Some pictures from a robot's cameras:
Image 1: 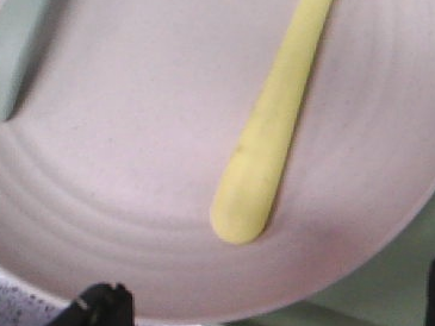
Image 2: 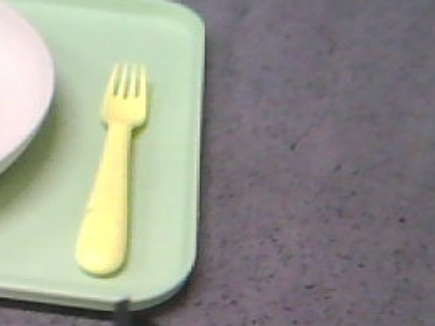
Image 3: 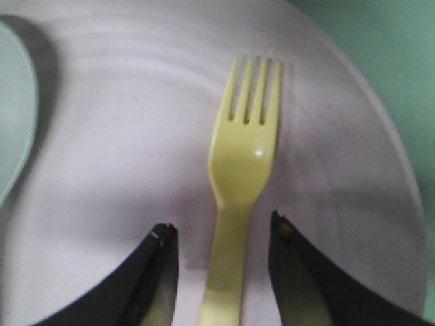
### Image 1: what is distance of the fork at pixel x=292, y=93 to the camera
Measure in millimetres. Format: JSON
{"value_mm": 232}

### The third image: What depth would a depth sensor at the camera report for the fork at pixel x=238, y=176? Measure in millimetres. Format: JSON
{"value_mm": 133}

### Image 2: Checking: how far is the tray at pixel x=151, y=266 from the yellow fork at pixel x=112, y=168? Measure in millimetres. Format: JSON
{"value_mm": 63}

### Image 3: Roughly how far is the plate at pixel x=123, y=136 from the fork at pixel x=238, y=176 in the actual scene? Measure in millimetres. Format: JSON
{"value_mm": 50}

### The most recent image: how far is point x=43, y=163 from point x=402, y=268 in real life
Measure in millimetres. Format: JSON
{"value_mm": 144}

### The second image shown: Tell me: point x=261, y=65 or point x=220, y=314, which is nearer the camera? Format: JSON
{"value": "point x=220, y=314"}

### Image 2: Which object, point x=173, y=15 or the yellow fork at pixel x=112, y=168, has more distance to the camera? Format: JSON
{"value": "point x=173, y=15"}

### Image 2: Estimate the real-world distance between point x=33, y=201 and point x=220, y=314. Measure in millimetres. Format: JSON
{"value_mm": 104}

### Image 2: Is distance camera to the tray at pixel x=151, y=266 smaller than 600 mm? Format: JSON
{"value": true}

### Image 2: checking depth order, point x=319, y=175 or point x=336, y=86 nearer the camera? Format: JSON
{"value": "point x=319, y=175"}

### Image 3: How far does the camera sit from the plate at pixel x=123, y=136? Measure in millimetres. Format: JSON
{"value_mm": 137}

